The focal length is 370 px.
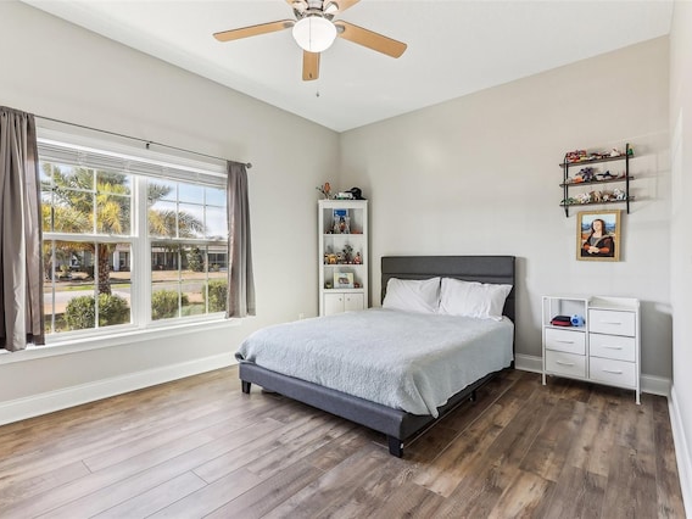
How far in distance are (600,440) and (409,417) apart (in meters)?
1.25

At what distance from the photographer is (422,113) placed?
14.7 feet

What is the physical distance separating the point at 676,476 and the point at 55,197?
4.44 meters

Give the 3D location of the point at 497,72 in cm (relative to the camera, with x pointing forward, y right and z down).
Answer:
(362, 150, -185)

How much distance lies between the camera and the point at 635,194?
3.14m

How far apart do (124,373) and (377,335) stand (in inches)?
87.6

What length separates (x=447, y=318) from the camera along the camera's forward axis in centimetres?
356

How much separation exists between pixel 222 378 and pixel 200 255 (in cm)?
127

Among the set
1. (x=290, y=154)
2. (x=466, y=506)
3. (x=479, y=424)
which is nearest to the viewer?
(x=466, y=506)

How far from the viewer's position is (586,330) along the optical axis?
3.07 meters

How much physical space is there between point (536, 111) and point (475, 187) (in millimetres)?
918

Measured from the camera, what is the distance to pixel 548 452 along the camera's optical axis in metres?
2.16

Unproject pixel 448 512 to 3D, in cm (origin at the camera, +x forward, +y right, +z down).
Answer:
(167, 47, 115)

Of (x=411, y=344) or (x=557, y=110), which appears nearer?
(x=411, y=344)

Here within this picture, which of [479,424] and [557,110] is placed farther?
[557,110]

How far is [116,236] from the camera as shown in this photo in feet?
10.5

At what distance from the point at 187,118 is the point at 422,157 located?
105 inches

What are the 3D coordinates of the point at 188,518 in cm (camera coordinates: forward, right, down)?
(165, -71, 117)

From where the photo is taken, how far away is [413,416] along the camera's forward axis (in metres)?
2.14

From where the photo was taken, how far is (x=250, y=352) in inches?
120

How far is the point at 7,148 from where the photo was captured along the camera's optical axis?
2.52 m

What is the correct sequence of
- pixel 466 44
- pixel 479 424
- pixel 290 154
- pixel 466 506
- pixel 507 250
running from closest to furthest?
pixel 466 506 → pixel 479 424 → pixel 466 44 → pixel 507 250 → pixel 290 154

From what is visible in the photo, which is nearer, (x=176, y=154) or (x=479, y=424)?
(x=479, y=424)
